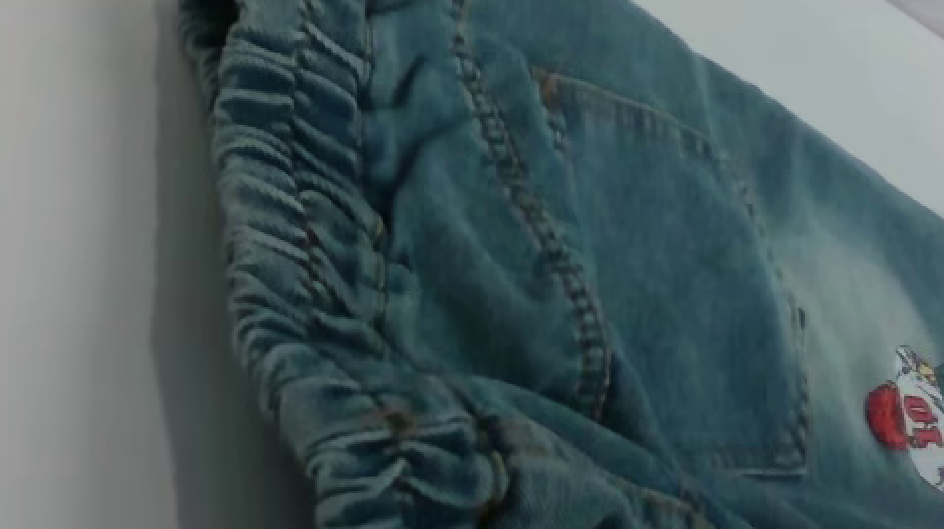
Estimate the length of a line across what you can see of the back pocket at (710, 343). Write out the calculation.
Physical span ≈ 12.4 cm
Opposite edges: (643, 105), (747, 473)
Span in the image = √((747 − 643)² + (473 − 105)²) = 382 px
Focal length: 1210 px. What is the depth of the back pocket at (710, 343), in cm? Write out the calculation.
Depth = focal length × physical span ÷ span in the image = 1210 × 12.4 ÷ 382 = 39.3 cm
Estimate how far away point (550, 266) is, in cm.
30.7
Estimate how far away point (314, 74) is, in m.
0.279
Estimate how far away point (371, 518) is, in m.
0.232
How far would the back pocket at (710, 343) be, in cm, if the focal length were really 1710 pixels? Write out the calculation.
Depth = focal length × physical span ÷ span in the image = 1710 × 12.4 ÷ 382 = 55.5 cm
